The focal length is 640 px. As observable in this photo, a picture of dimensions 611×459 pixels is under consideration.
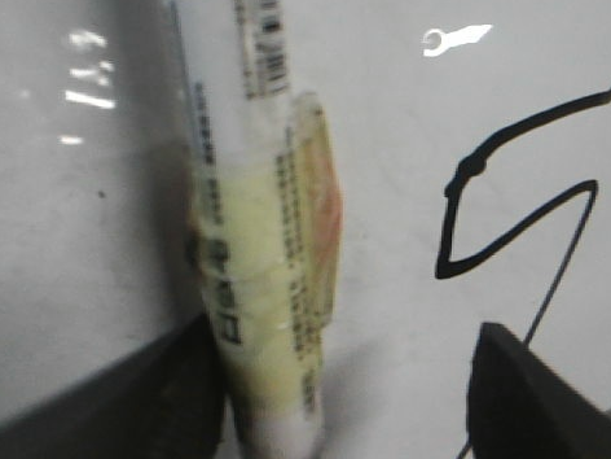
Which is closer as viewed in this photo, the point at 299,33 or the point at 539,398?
the point at 539,398

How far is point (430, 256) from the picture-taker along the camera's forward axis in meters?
0.15

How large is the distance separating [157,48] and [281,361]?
0.05 metres

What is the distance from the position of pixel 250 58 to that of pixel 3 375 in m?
0.07

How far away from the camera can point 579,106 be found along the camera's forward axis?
15.8 centimetres

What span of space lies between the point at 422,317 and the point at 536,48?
0.07m

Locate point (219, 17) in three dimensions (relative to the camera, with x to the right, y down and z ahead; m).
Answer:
(-0.011, -0.026, 0.079)

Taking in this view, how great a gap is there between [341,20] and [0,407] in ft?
0.29

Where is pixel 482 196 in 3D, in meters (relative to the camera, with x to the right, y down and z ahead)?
(0.043, -0.008, 0.151)

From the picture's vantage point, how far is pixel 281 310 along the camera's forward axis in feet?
0.31

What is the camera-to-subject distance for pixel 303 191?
0.09 metres

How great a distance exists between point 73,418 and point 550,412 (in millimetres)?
60

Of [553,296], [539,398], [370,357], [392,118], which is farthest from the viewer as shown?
[553,296]

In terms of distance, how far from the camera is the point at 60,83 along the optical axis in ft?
0.32

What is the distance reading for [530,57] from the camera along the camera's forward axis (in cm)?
14.3

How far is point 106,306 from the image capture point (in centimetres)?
11.4

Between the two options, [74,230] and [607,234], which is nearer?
[74,230]

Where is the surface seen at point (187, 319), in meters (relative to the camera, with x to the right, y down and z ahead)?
(-0.022, 0.017, 0.123)

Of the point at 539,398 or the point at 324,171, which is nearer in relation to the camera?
the point at 539,398

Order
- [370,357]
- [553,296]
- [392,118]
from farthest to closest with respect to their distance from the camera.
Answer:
[553,296] → [370,357] → [392,118]

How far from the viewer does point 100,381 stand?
0.390ft

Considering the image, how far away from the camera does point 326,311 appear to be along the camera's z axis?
114 millimetres

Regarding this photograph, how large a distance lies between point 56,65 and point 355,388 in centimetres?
9.6
